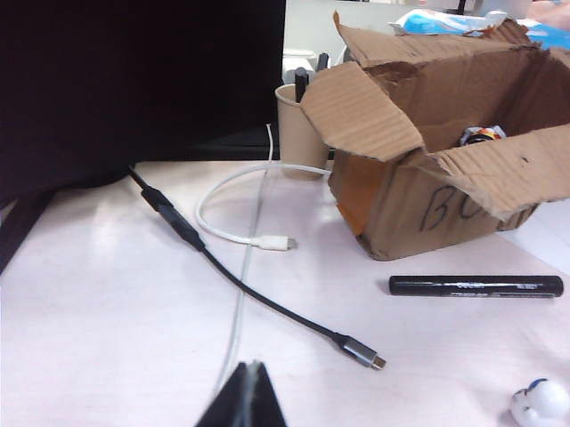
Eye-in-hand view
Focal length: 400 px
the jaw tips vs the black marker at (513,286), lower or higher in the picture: lower
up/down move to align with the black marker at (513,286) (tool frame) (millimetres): 127 down
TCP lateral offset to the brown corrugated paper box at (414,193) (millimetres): 98 right
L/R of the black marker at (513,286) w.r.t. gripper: right
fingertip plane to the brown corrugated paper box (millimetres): 207
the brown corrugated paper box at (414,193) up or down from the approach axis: down
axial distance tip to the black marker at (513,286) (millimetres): 191
